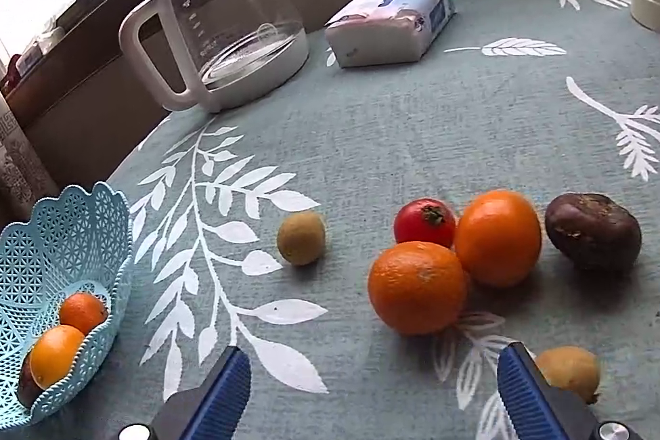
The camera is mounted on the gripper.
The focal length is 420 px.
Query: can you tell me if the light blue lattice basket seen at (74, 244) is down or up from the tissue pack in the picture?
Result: Down
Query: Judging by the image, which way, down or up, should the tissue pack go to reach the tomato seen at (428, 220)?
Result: Down
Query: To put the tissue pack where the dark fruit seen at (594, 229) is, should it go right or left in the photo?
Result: Right
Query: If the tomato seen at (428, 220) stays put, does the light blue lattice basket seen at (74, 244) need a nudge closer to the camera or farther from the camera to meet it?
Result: Closer
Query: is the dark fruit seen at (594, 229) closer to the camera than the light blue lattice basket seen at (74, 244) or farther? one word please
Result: Closer
